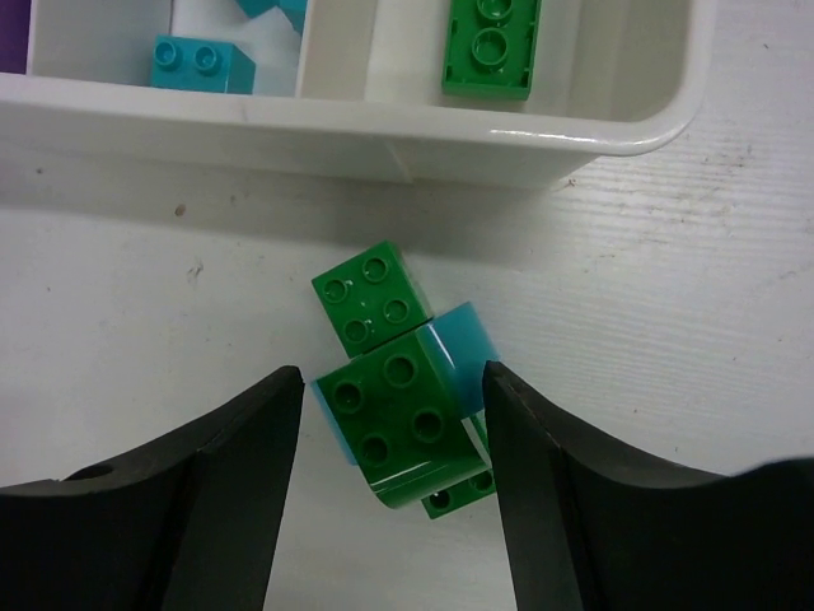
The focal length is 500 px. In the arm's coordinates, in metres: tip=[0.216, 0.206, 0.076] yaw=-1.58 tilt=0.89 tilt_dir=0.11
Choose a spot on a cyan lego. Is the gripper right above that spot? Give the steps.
Cyan lego: pixel (191, 64)
Where the gripper would land: (392, 374)
Error right in the image ≈ -0.078 m
Error up in the image ≈ 0.111 m
Image right, in the arm's axes = (cos(yaw), sin(yaw)) = (cos(-1.58), sin(-1.58)) = (-0.009, -1.000)
Image up, in the arm's axes = (-sin(yaw), cos(yaw)) = (1.000, -0.009)
Move = error right × image right + error up × image up = -0.078 × (-0.009, -1.000) + 0.111 × (1.000, -0.009) = (0.112, 0.077) m
New position = tip + move = (0.216, 0.206) + (0.112, 0.077) = (0.328, 0.283) m
Distance to move = √(0.112² + 0.077²) = 0.136 m
Lined up (within 0.02 m)? 0.136 ≥ 0.02, so no
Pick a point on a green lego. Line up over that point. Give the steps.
Green lego: pixel (492, 32)
Where the gripper would land: (392, 374)
Error right in the image ≈ 0.032 m
Error up in the image ≈ 0.117 m
Image right, in the arm's axes = (cos(yaw), sin(yaw)) = (cos(-1.58), sin(-1.58)) = (-0.009, -1.000)
Image up, in the arm's axes = (-sin(yaw), cos(yaw)) = (1.000, -0.009)
Move = error right × image right + error up × image up = 0.032 × (-0.009, -1.000) + 0.117 × (1.000, -0.009) = (0.117, -0.033) m
New position = tip + move = (0.216, 0.206) + (0.117, -0.033) = (0.333, 0.173) m
Distance to move = √(0.117² + (-0.033)²) = 0.122 m
Lined up to begin with (within 0.02 m)? 0.122 ≥ 0.02, so no
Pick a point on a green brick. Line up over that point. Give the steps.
Green brick: pixel (372, 299)
Where the gripper would land: (392, 374)
Error right in the image ≈ -0.009 m
Error up in the image ≈ 0.022 m
Image right, in the arm's axes = (cos(yaw), sin(yaw)) = (cos(-1.58), sin(-1.58)) = (-0.009, -1.000)
Image up, in the arm's axes = (-sin(yaw), cos(yaw)) = (1.000, -0.009)
Move = error right × image right + error up × image up = -0.009 × (-0.009, -1.000) + 0.022 × (1.000, -0.009) = (0.022, 0.009) m
New position = tip + move = (0.216, 0.206) + (0.022, 0.009) = (0.238, 0.215) m
Distance to move = √(0.022² + 0.009²) = 0.024 m
Lined up to begin with (within 0.02 m)? 0.024 ≥ 0.02, so no
